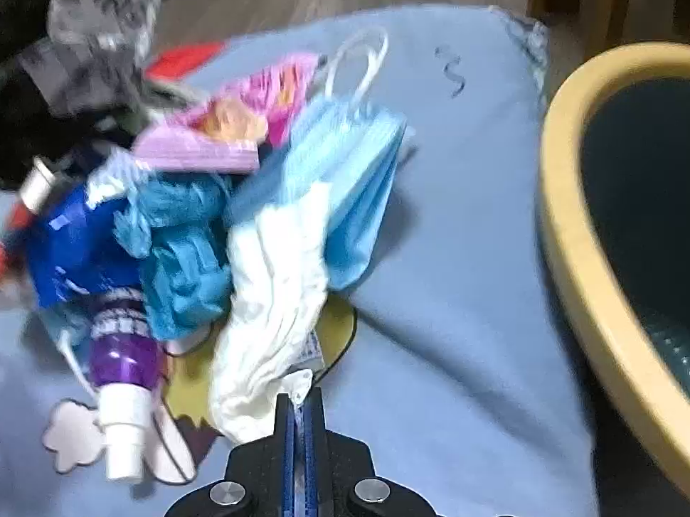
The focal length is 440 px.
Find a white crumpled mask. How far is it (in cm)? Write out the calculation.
Pixel: (274, 313)
Opposite edges: (231, 306), (318, 318)
Size in the image = sqrt((318 - 231)^2 + (318 - 306)^2) = 88 px
Real size: about 3.0 cm
Depth = focal length * real size / size in the image = 440 * 3.0 / 88 = 15.0 cm
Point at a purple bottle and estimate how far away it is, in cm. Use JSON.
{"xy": [121, 347], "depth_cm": 16.4}
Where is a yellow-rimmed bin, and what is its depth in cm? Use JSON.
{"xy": [584, 284], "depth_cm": 11.9}
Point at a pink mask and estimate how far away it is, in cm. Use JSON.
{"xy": [227, 120], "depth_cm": 16.5}
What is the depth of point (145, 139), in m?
0.152
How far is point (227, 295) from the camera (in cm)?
16.8
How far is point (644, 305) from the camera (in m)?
0.267
